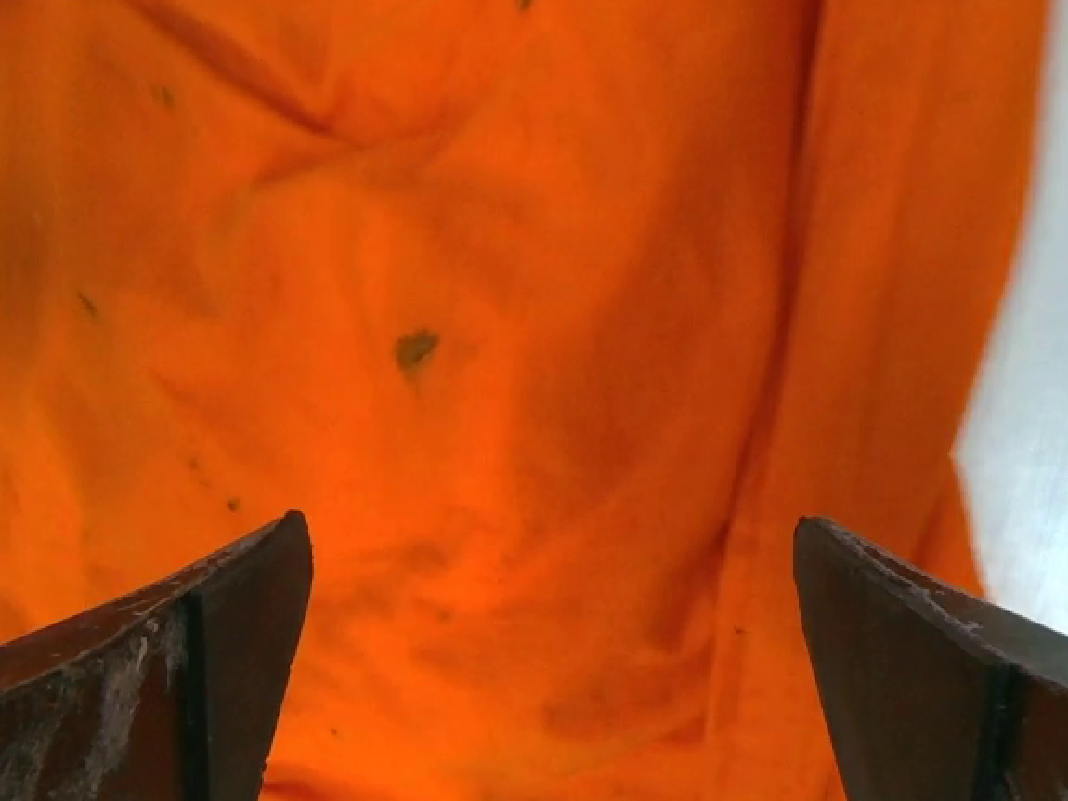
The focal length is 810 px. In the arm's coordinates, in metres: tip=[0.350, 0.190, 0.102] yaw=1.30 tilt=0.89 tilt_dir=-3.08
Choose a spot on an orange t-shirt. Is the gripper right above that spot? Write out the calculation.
Orange t-shirt: at (493, 264)
Spot straight below the gripper: (665, 486)
Offset right in the image ~ -0.052 m
Offset up in the image ~ 0.063 m
Image right, in the arm's axes = (cos(yaw), sin(yaw)) = (cos(1.30), sin(1.30)) = (0.267, 0.964)
Image up, in the arm's axes = (-sin(yaw), cos(yaw)) = (-0.964, 0.267)
Move = offset right * image right + offset up * image up = -0.052 * (0.267, 0.964) + 0.063 * (-0.964, 0.267) = (-0.075, -0.033) m
Goal = tip + move = (0.350, 0.190) + (-0.075, -0.033) = (0.275, 0.157) m
Length of the move = sqrt((-0.075)**2 + (-0.033)**2) = 0.082 m
Lined up (within 0.02 m)? 0.082 >= 0.02, so no
